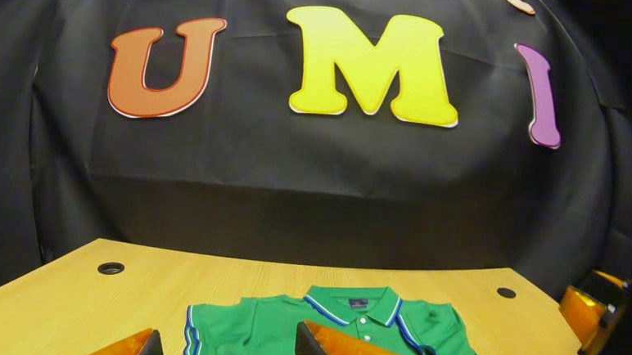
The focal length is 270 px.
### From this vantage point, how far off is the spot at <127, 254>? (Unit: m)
0.397

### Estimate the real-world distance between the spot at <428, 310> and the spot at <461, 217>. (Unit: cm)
28.1

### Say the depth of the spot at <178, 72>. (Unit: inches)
18.2

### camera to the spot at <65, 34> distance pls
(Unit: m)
0.364

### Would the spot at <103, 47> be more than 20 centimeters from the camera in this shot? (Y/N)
Y

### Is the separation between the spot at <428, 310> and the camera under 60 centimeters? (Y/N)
Y

